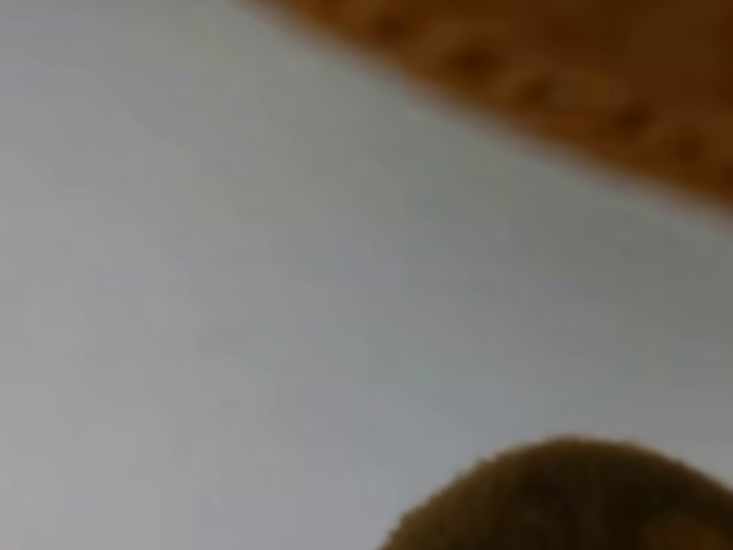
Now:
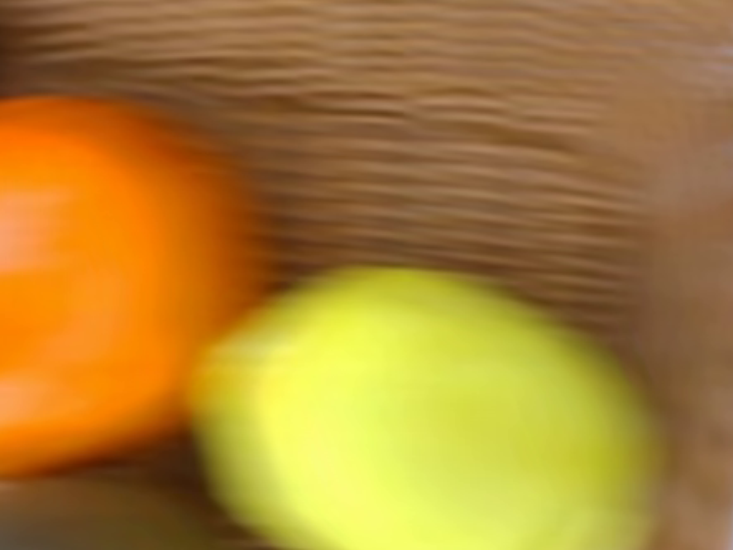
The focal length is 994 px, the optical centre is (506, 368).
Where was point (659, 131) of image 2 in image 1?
out of view
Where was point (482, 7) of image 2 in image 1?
out of view
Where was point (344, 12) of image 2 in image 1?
out of view
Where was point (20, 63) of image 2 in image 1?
out of view
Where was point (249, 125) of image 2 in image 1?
out of view
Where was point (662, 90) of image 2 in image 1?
out of view
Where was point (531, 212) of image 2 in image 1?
out of view
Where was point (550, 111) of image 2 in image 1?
out of view
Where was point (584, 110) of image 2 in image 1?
out of view
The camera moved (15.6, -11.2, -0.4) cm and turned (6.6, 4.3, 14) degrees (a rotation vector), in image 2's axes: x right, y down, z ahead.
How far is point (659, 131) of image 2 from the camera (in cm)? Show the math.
Same point in image 1: out of view, so can't triangulate
Estimated depth ≈ 23.9 cm
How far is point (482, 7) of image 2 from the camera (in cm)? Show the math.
Same point in image 1: out of view, so can't triangulate
Estimated depth ≈ 23.7 cm
